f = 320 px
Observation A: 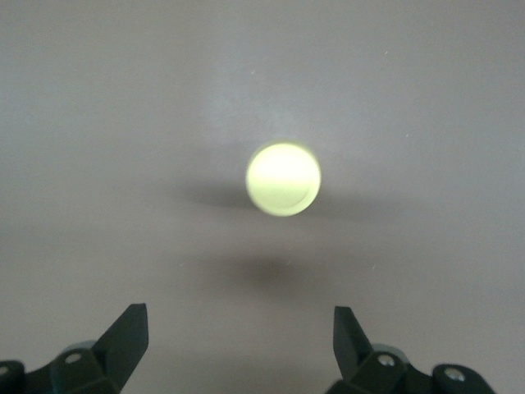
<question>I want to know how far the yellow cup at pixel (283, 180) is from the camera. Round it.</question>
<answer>24 centimetres</answer>
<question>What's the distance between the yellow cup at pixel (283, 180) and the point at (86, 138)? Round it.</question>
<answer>23 centimetres</answer>
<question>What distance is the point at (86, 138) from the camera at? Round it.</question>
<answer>33 centimetres</answer>
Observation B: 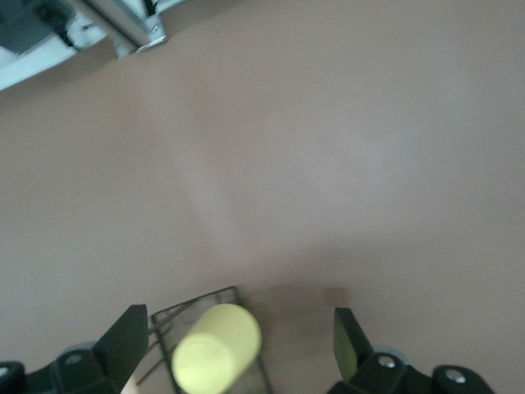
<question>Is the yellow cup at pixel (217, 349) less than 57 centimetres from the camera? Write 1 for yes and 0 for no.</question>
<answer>1</answer>
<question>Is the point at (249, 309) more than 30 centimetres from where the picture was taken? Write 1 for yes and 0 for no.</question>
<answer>1</answer>
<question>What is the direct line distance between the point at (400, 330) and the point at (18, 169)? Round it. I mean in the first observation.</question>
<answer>45 centimetres</answer>
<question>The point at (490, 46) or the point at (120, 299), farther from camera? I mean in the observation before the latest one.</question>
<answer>the point at (120, 299)</answer>
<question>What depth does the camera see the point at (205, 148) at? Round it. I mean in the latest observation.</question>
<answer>45 centimetres</answer>
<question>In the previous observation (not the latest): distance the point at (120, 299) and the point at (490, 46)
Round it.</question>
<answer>46 centimetres</answer>
